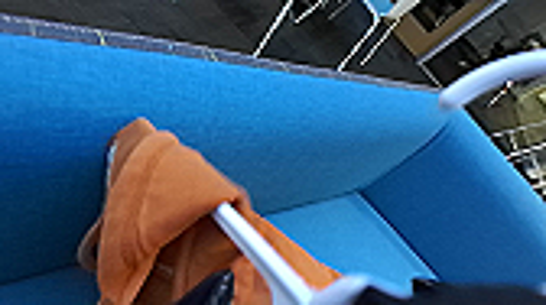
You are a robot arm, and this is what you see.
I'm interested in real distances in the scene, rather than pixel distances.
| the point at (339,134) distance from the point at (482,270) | 70.9 centimeters |
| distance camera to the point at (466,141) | 72.2 centimeters |
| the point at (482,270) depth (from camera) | 83.3 centimeters |
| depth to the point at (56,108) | 21.3 centimeters |
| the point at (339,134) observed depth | 48.2 centimeters |
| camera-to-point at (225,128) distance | 32.4 centimeters |
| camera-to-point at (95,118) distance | 23.4 centimeters |
